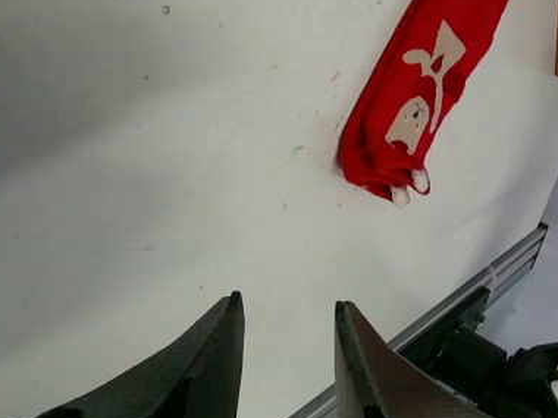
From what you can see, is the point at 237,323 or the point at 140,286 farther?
the point at 140,286

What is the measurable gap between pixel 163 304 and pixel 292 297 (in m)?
0.101

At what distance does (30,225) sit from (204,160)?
0.238 ft

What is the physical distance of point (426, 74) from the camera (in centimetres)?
31.4

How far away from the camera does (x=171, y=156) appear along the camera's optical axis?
22.2 centimetres

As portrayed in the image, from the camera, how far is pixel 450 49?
1.056 ft

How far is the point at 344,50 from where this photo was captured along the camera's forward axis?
0.272 m

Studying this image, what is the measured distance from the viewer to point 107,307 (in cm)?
23.0

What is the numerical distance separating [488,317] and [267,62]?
1.953ft

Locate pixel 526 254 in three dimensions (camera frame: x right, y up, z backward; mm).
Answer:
(328, -60, -742)

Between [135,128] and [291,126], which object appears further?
[291,126]

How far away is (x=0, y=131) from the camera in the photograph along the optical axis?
170mm

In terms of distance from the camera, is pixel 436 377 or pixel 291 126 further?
pixel 436 377

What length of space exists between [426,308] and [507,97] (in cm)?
20.6

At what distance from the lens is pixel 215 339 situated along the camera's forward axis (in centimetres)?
11.0

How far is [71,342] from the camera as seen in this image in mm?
223

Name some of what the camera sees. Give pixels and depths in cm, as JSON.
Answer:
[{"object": "red sock", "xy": [453, 49], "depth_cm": 32.3}]

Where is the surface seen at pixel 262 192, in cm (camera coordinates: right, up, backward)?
(-0.8, 0.7, -27.2)
